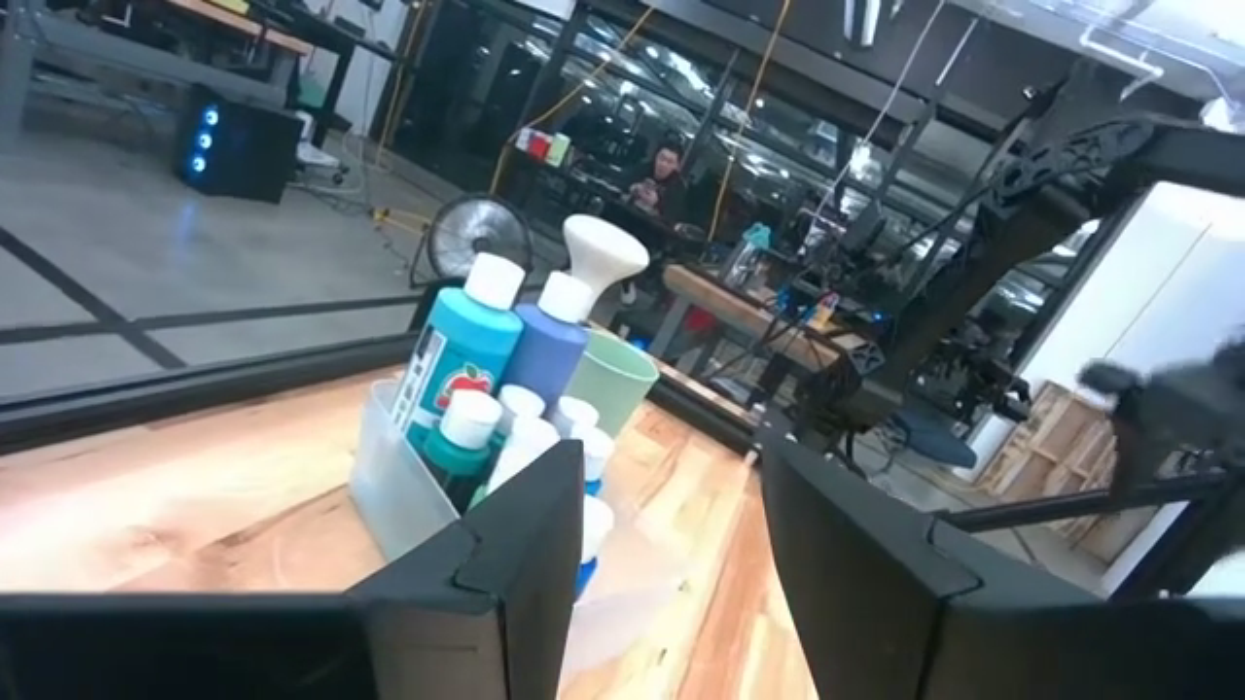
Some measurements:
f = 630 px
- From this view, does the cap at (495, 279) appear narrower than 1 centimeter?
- No
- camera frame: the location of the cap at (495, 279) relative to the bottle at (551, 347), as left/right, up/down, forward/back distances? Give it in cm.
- Left: 2.6 centimeters, up: 3.6 centimeters and back: 3.1 centimeters
